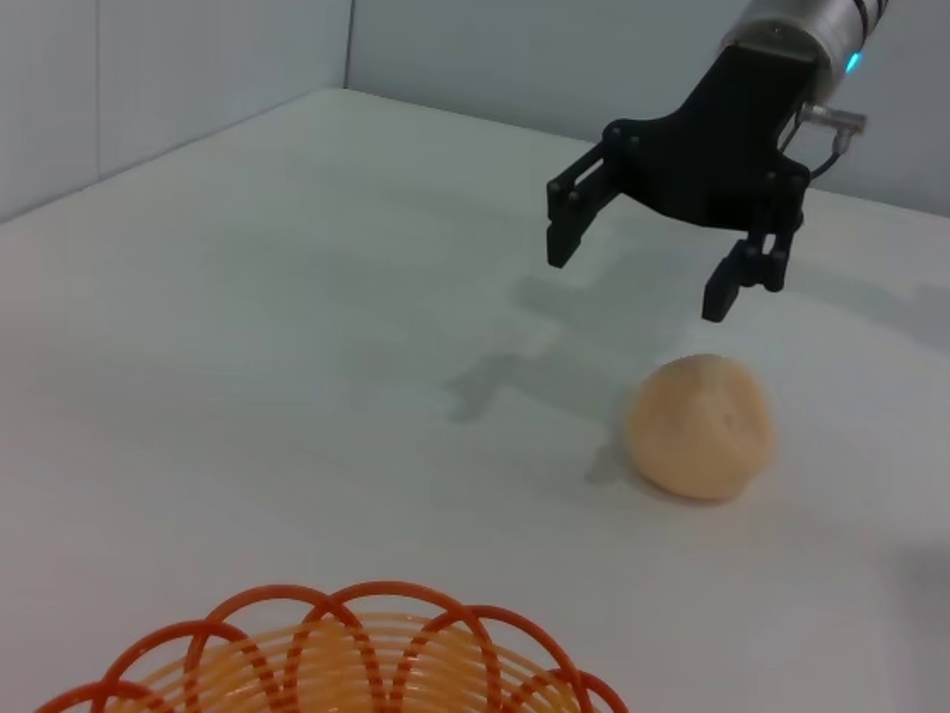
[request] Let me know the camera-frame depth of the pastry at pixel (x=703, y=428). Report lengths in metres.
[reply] 0.434 m
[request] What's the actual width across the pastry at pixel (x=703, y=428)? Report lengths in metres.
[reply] 0.062 m
